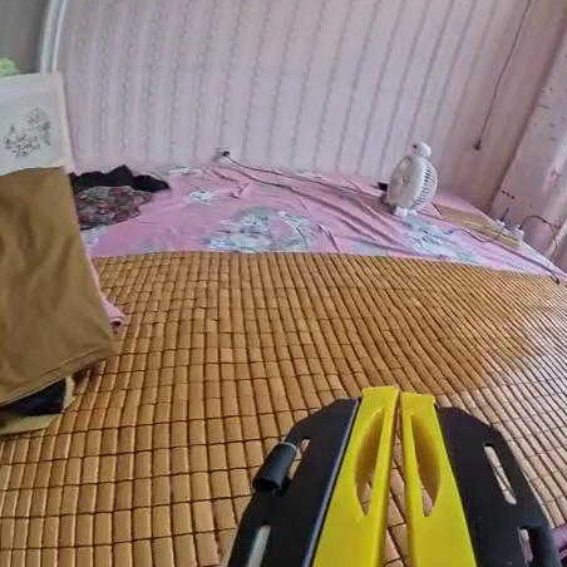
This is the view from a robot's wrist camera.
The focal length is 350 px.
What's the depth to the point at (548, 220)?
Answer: 169 cm.
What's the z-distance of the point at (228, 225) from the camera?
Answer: 120 cm.
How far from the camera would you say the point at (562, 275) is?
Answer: 124 cm.
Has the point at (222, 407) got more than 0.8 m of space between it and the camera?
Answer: No.
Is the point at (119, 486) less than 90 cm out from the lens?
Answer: Yes.
